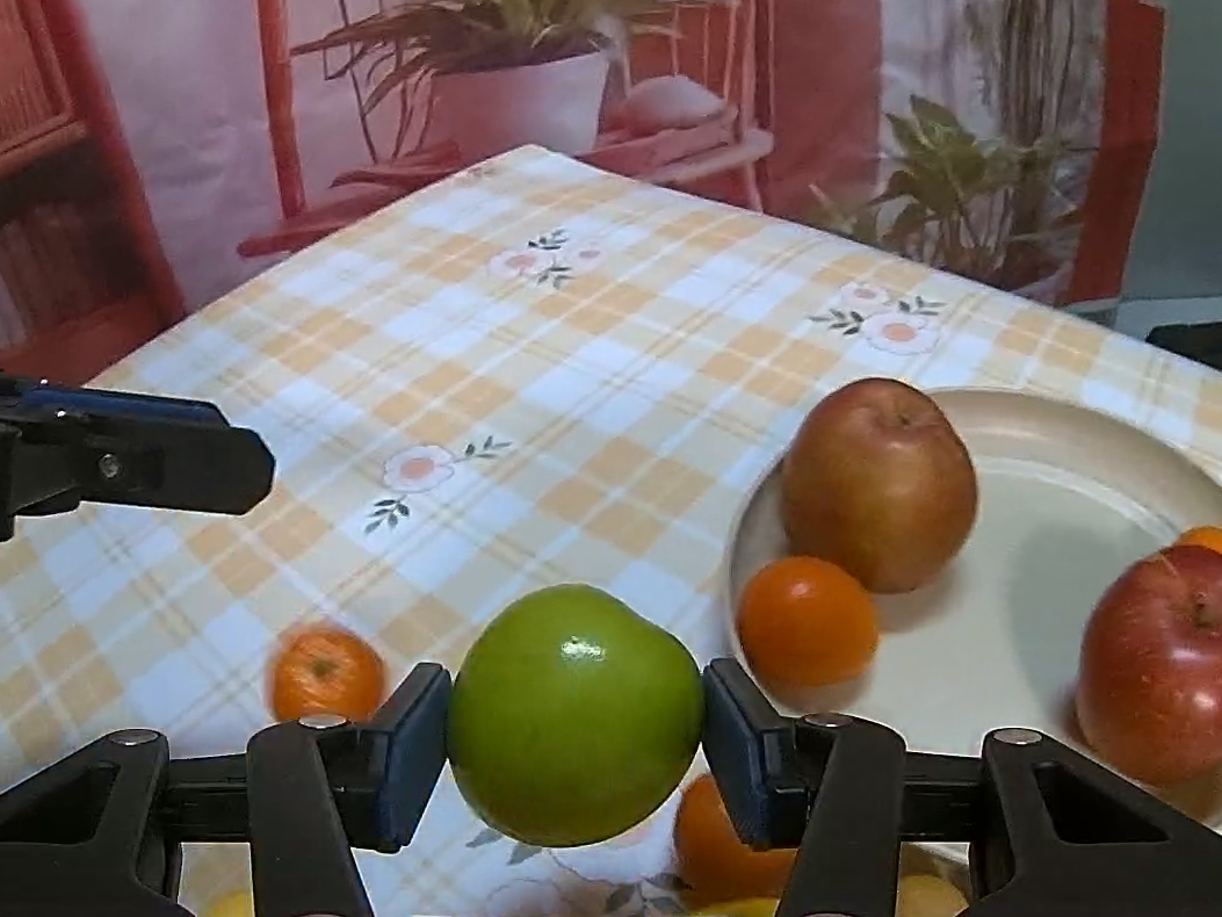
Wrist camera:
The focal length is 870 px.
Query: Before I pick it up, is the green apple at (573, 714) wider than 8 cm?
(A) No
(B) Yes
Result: (A) No
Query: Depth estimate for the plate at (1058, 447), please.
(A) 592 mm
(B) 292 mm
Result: (B) 292 mm
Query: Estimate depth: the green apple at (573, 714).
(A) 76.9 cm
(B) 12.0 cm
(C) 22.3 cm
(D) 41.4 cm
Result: (B) 12.0 cm
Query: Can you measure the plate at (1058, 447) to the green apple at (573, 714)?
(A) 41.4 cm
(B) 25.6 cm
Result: (B) 25.6 cm
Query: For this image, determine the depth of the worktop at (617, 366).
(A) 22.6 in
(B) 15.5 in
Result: (B) 15.5 in
